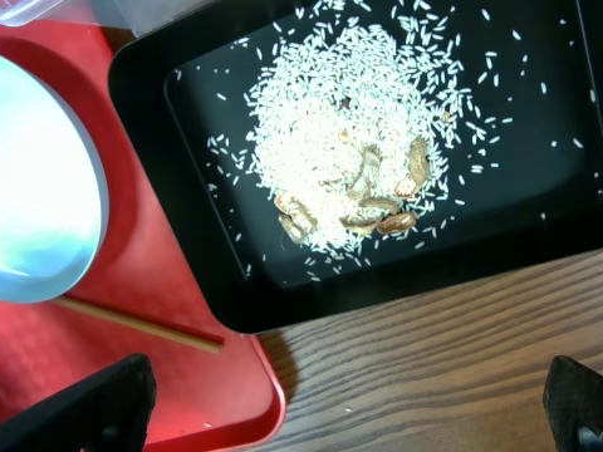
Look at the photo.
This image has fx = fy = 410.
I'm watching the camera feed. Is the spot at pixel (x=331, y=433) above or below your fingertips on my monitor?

below

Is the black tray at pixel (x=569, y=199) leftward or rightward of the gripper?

right

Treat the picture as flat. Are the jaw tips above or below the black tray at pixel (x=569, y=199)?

below

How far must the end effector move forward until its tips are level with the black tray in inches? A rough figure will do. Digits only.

6

